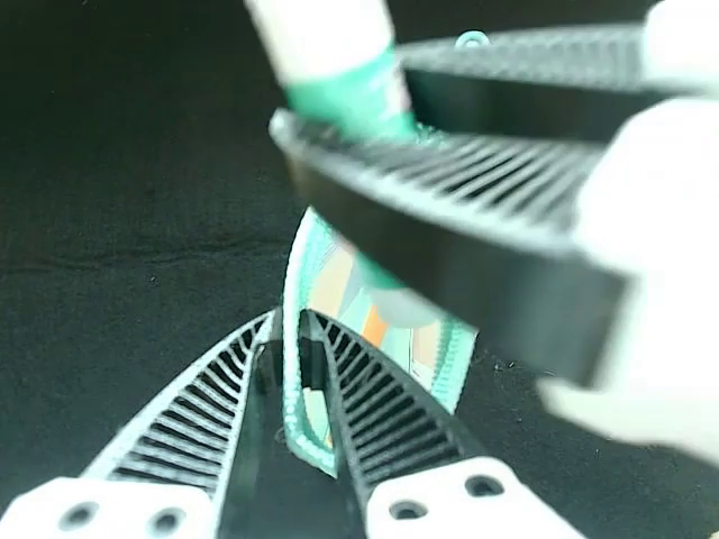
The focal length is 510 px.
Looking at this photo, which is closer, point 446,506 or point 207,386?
point 446,506

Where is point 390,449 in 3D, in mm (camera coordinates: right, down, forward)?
(6, 32, 90)

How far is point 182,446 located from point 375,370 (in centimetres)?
4.1

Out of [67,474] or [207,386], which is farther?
[67,474]

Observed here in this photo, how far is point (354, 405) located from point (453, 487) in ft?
0.10

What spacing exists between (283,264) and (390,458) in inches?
9.81

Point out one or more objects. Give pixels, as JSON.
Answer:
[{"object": "pouch", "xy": [301, 275]}]

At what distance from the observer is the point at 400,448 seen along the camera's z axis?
0.09m

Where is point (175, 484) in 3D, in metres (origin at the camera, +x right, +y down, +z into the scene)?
(-0.029, 0.034, 0.081)

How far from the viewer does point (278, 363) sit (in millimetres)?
125

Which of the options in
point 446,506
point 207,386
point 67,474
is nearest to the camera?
point 446,506

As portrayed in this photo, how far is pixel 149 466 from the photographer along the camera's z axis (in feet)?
0.28

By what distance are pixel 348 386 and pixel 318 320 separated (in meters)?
0.03

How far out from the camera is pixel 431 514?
7.4 centimetres

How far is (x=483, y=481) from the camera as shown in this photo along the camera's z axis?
0.262 ft

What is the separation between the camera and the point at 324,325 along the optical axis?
0.432 feet

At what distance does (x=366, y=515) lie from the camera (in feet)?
0.25

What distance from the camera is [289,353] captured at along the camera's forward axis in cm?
12.7
